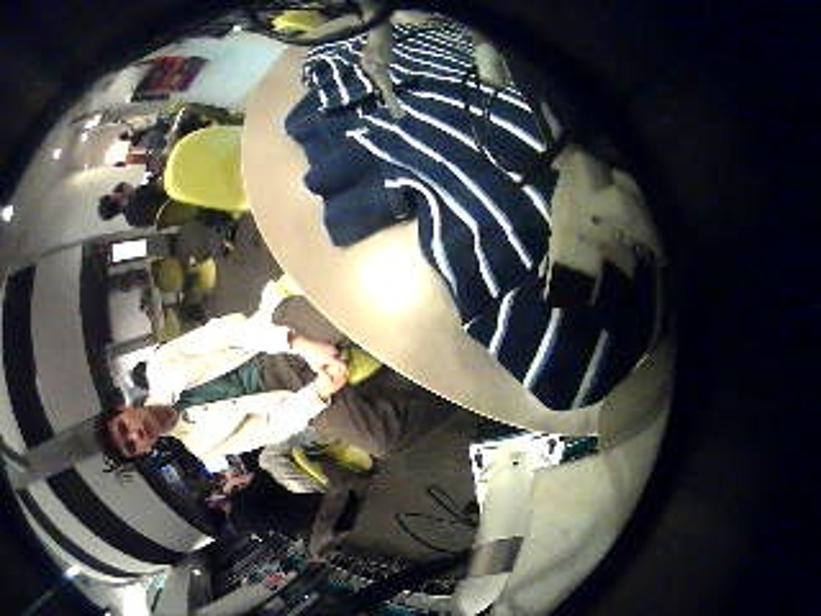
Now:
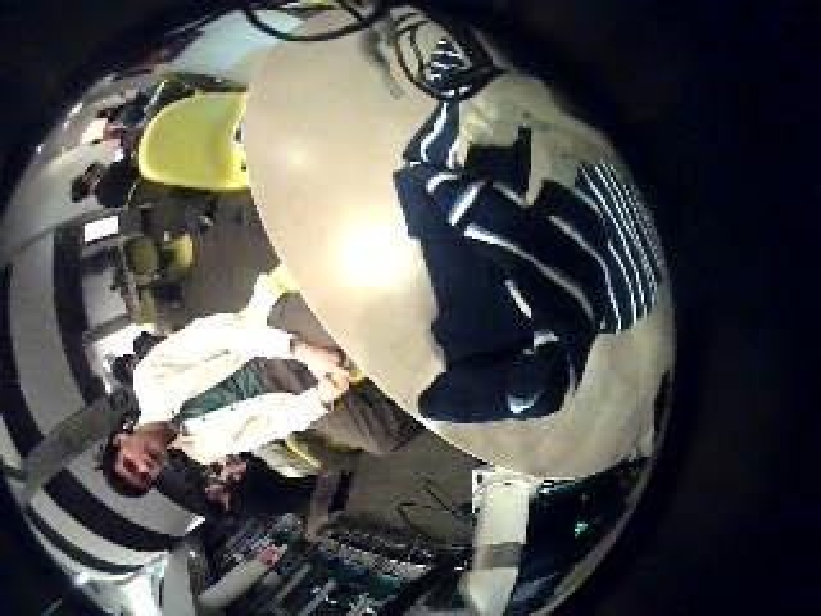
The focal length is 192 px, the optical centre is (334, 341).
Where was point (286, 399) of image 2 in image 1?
[286, 397]
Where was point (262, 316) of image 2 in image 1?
[267, 315]
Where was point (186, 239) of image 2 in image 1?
[209, 263]
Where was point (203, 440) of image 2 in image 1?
[203, 430]
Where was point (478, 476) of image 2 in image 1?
[478, 457]
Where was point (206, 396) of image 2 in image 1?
[209, 388]
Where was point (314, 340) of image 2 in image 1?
[313, 334]
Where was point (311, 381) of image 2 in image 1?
[310, 376]
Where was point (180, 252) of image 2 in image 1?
[204, 275]
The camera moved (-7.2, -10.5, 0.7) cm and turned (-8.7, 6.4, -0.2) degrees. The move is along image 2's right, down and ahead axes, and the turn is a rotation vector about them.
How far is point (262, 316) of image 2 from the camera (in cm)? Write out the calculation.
In image 1: (267, 315)
Lens distortion: small
With the camera's turn undone = (267, 315) rotated by (8.7, -6.4, 0.2) degrees = (239, 282)
Shift in y = 282 - 316 = -34 px
Pixels from centre = 282 - 341 = -59 px
Depth = (focal length * move down - pixels from centre * move ahead) / shift = (192 * (-10.5) - (-59) * 0.7) / (-34) = (-2016 - (-41.3)) / (-34) = -1974.7 / (-34) = 58.1 cm
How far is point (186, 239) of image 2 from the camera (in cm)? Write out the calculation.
In image 1: (209, 263)
Lens distortion: too large to triangulate
Estimated depth ≈ 179.7 cm
